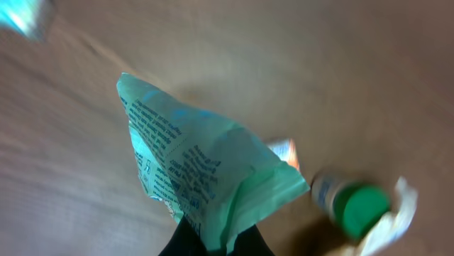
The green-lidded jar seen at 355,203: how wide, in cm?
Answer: approx. 6.3 centimeters
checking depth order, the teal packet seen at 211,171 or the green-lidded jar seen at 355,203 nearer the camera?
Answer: the teal packet
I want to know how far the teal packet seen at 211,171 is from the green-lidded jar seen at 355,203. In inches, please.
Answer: approx. 10.8 inches
